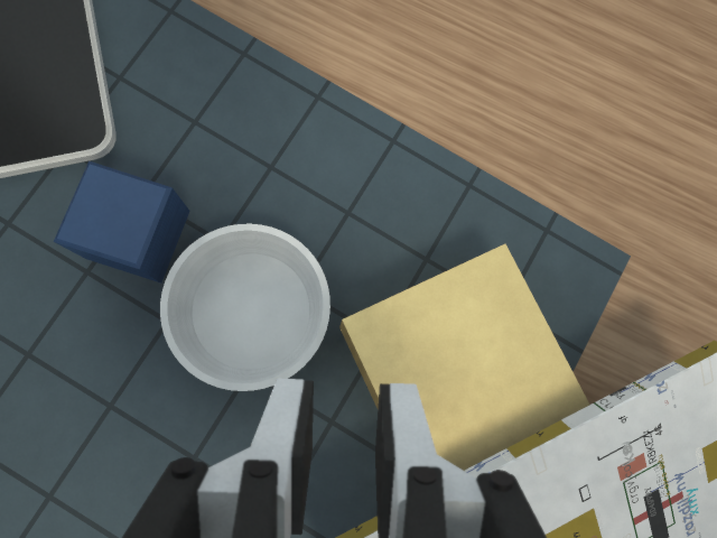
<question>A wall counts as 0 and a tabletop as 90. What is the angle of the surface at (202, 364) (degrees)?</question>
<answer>17</answer>
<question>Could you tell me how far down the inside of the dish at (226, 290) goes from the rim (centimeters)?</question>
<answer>2</answer>
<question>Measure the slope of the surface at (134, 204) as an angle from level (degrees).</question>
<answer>0</answer>
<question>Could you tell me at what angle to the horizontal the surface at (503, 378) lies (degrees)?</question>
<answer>0</answer>
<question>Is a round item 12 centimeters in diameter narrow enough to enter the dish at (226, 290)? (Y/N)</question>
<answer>N</answer>
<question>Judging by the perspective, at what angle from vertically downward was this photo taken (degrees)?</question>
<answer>12</answer>
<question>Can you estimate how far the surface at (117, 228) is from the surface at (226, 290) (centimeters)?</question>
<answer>5</answer>
